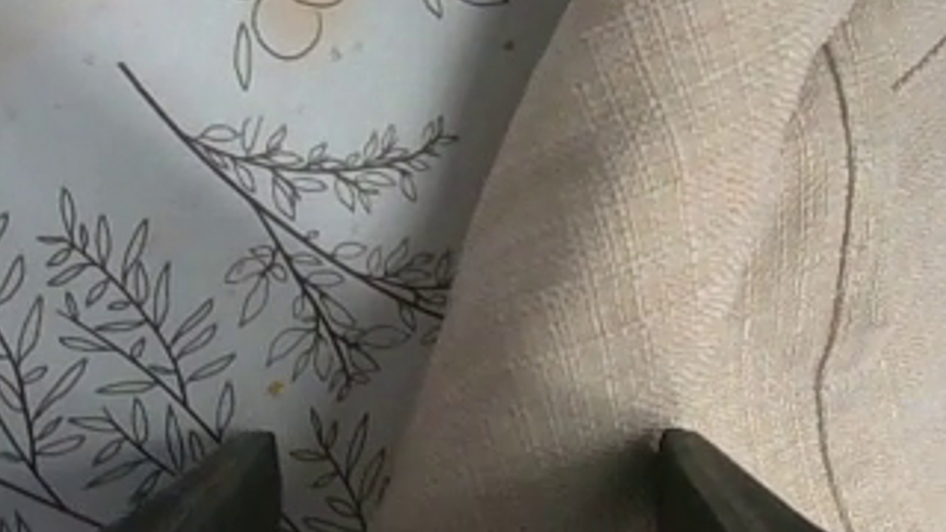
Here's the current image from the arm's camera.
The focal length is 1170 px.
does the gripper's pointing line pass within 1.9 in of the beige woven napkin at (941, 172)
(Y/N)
N.

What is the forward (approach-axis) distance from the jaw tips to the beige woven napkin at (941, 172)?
6.8 cm forward.

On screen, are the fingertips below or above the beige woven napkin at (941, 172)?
Below.

